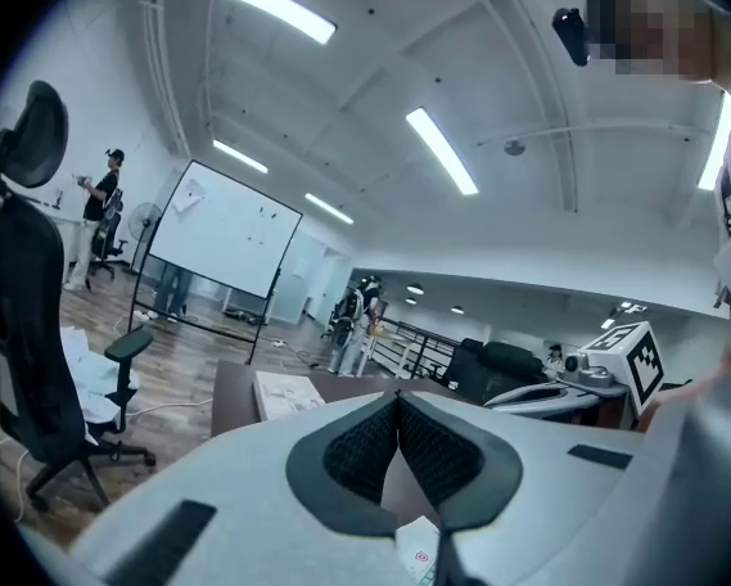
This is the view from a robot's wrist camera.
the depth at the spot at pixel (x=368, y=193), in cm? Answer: 440.6 centimetres.
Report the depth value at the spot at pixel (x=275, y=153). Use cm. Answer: 375.0 centimetres.
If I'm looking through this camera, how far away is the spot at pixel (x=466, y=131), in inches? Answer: 74.2 inches.
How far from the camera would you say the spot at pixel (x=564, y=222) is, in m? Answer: 1.862 metres.
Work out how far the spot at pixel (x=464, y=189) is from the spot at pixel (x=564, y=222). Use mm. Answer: 1665 millimetres.
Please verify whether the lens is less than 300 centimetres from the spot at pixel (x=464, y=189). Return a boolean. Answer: True
